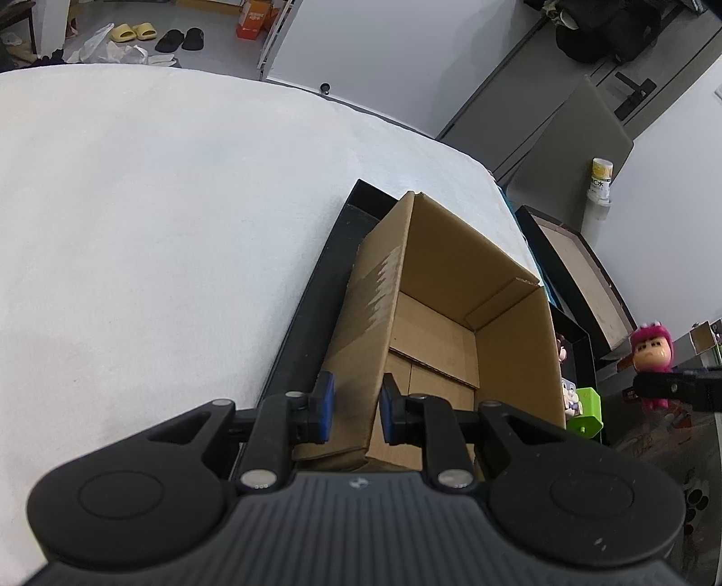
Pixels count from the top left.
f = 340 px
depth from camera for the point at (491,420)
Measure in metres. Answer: The camera is separated from the point at (491,420) by 0.082 metres.
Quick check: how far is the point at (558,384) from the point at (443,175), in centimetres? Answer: The real-world distance between the point at (558,384) and the point at (443,175) is approximately 41.2 centimetres.
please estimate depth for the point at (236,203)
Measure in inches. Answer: The camera is separated from the point at (236,203) by 11.5 inches.
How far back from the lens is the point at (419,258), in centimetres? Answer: The depth of the point at (419,258) is 27.9 centimetres.
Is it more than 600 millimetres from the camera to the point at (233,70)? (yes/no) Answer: yes
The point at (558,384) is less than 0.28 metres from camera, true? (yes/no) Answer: yes
